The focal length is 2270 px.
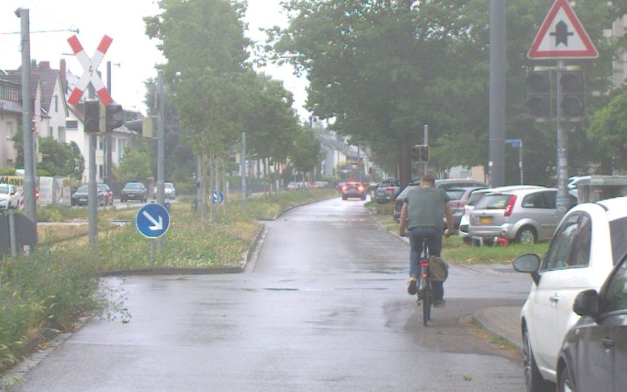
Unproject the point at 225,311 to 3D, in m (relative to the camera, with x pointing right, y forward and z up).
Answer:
(-1.52, 39.28, -1.99)

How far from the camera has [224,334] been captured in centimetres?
3924

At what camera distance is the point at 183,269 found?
126 ft

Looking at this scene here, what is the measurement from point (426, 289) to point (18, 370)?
9.38m

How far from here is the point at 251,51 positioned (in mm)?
52377

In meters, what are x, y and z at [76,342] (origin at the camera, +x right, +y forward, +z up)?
(-2.22, 21.18, -1.36)

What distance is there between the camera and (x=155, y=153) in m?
38.6

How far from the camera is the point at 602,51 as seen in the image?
85.7 ft

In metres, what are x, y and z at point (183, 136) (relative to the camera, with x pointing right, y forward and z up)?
(-2.51, 43.58, 1.15)

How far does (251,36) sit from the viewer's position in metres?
51.9

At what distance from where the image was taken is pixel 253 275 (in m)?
39.3

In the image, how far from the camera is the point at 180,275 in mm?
39082

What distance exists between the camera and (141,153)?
39061 mm

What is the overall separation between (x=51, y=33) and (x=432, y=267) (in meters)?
15.1
